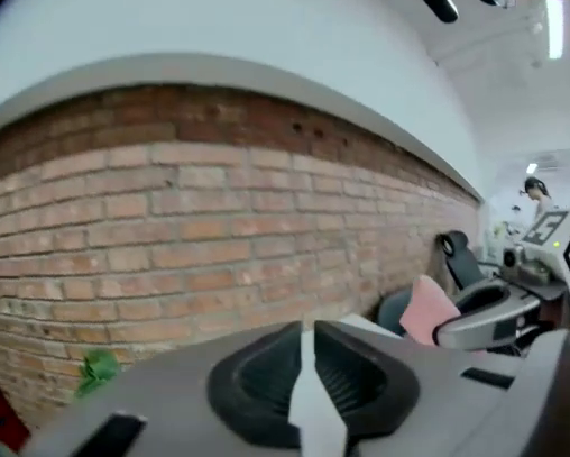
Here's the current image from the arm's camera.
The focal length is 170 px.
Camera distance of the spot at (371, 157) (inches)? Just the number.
24
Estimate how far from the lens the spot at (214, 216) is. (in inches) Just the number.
16
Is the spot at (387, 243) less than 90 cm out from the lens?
Yes.
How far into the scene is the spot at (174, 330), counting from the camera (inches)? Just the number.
13
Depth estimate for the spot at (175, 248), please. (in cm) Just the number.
36
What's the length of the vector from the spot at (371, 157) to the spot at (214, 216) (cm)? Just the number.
62
